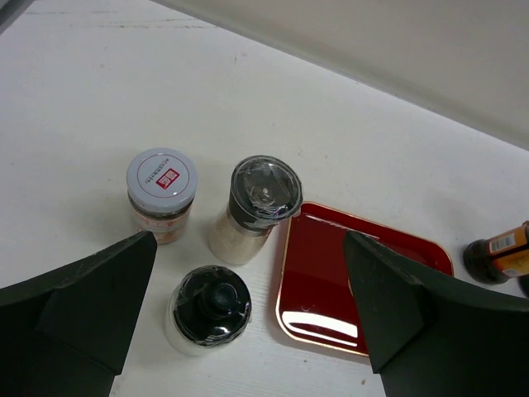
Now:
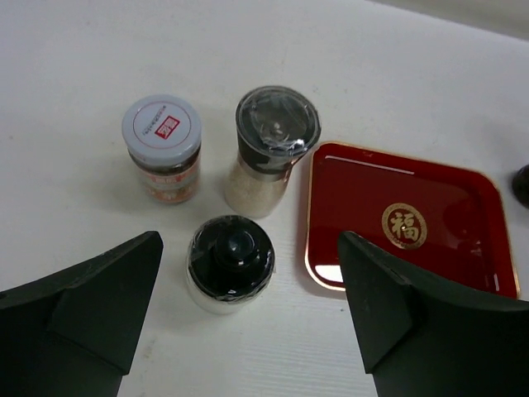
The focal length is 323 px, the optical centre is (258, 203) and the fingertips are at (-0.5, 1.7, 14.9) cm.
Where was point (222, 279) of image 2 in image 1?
[203, 325]
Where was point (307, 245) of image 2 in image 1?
[279, 296]
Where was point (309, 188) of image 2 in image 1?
[286, 242]
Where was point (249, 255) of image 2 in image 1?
[231, 307]
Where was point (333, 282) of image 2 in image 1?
[299, 334]
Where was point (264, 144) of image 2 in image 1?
[253, 207]
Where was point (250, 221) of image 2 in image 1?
[233, 273]
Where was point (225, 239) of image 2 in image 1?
[211, 290]
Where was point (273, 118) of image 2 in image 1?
[262, 184]
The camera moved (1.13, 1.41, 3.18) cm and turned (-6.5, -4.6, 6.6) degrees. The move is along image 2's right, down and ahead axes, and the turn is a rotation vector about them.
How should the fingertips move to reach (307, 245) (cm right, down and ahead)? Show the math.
In image 1: (279, 296)
Lens distortion: small
Without the rotation = (279, 296) rotated by (6.5, 4.6, -6.6) degrees = (313, 254)
Disparity in y = 254 - 245 = 9 px, too small to triangulate
Estimated depth ~ 32.0 cm
Right of the camera = (x - centre x) * depth / focal length = (307 - 258) * 32.0 / 323 = 4.9 cm
Down from the camera = (y - centre y) * depth / focal length = (245 - 203) * 32.0 / 323 = 4.2 cm
From the fingertips = (right, down, depth) - fingertips = (4.9, 4.2, 32.0) - (-0.5, 1.7, 14.9) = (5.4, 2.5, 17.1) cm
Between the fingers? no
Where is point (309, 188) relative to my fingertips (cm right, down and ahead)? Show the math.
In image 1: (286, 242)
Lens distortion: small, but the point shifts too little to triangulate reliably
Estimated depth ~ 34.3 cm
Right of the camera = (x - centre x) * depth / focal length = (309 - 258) * 34.3 / 323 = 5.4 cm
Down from the camera = (y - centre y) * depth / focal length = (188 - 203) * 34.3 / 323 = -1.6 cm
From the fingertips = (right, down, depth) - fingertips = (5.4, -1.6, 34.3) - (-0.5, 1.7, 14.9) = (5.9, -3.3, 19.4) cm
Between the fingers? no
